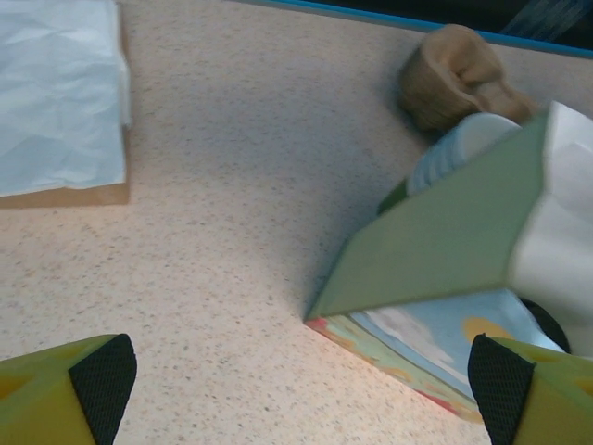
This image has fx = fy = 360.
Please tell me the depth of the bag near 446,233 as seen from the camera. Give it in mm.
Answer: 208
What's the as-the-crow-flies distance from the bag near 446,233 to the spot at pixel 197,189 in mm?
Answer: 271
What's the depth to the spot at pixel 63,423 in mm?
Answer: 68
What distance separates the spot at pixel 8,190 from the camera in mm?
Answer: 284
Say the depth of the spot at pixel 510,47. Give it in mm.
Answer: 637
